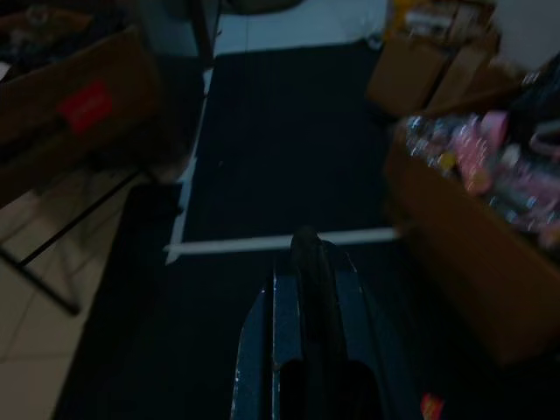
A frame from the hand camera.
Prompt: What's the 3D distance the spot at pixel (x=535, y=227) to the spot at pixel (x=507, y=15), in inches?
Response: Roughly 33.8 inches in a straight line.

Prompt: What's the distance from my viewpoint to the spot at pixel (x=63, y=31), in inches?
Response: Its depth is about 30.9 inches.

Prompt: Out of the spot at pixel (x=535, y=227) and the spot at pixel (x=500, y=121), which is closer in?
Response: The closer one is the spot at pixel (x=535, y=227).

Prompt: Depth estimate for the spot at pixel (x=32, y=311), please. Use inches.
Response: Roughly 38.6 inches from the viewpoint.

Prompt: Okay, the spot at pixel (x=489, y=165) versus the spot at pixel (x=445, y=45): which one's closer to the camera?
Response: Looks like the spot at pixel (x=489, y=165).

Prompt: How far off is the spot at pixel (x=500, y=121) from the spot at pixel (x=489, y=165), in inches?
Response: About 5.4 inches, straight-line.

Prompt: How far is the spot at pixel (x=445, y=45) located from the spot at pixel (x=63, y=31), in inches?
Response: Looks like 40.7 inches.

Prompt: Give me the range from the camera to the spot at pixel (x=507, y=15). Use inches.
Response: Depth: 43.3 inches.

